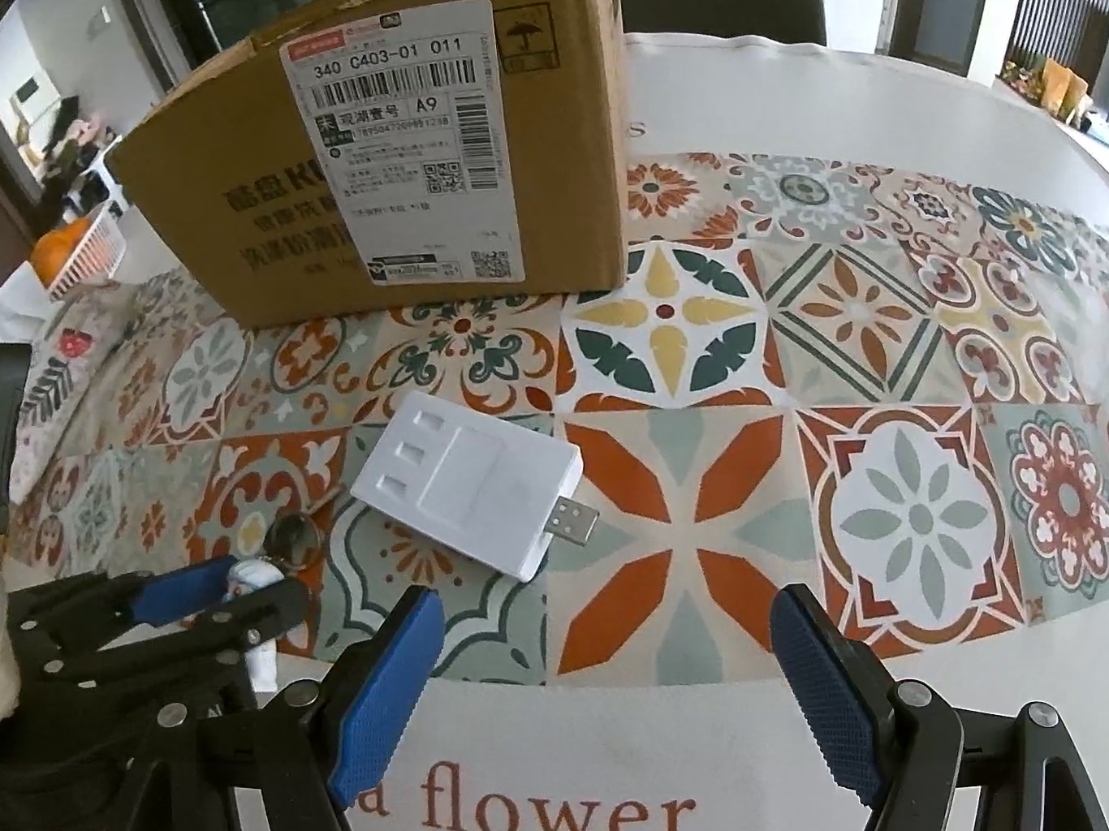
Which direction, right or left, would a robot push the cardboard box at (222,165) to get it to the white power adapter? Answer: right
Looking at this image, is the white power adapter narrow enough for a gripper whose fingers open to 1 in? Answer yes or no. Answer: no
Determine whether the cardboard box at (222,165) is down or up from the white power adapter in the image. Answer: up
